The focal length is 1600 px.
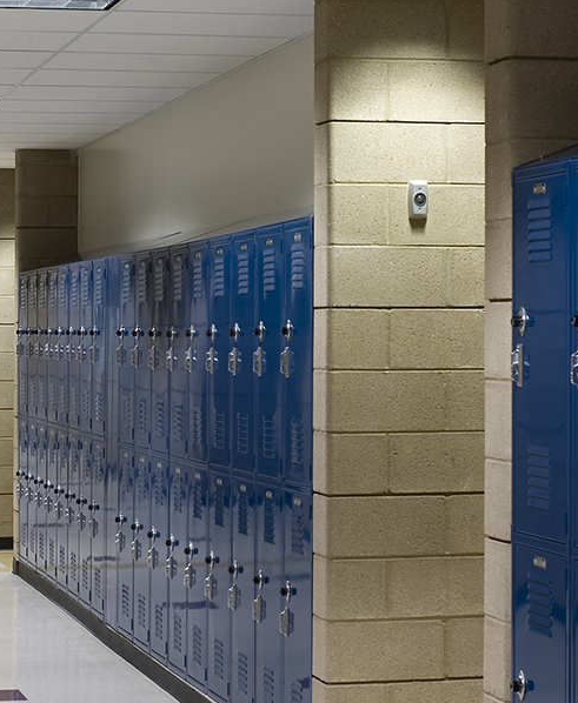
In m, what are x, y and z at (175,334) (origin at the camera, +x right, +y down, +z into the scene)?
(-0.46, -0.07, 6.54)

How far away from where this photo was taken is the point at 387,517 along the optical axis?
5.07m

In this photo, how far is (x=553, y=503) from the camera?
3662 mm

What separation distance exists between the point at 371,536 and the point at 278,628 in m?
0.58

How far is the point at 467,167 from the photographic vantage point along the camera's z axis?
517 cm

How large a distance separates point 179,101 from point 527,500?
4324 millimetres

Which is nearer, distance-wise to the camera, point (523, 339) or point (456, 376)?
point (523, 339)

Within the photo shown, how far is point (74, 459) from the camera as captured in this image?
8.43 m

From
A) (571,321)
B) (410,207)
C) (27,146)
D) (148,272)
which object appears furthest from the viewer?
(27,146)

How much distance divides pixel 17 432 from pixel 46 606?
1664mm

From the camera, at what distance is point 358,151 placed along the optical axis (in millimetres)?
5065

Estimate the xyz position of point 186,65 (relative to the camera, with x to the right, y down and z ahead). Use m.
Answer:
(-0.43, -1.18, 6.71)

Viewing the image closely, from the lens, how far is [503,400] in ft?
12.9

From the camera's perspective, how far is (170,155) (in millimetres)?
7814

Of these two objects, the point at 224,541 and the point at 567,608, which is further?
the point at 224,541

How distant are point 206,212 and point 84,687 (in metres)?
2.17

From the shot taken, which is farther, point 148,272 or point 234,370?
point 148,272

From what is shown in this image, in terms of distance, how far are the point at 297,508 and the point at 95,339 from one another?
2915 millimetres

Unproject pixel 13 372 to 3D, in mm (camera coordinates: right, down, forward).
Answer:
(-1901, 139, 10995)

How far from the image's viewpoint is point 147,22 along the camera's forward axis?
5.81 meters

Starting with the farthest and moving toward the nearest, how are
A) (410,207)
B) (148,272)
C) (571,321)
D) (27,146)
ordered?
1. (27,146)
2. (148,272)
3. (410,207)
4. (571,321)

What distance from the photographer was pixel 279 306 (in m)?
5.39

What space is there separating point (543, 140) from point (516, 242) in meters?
0.26
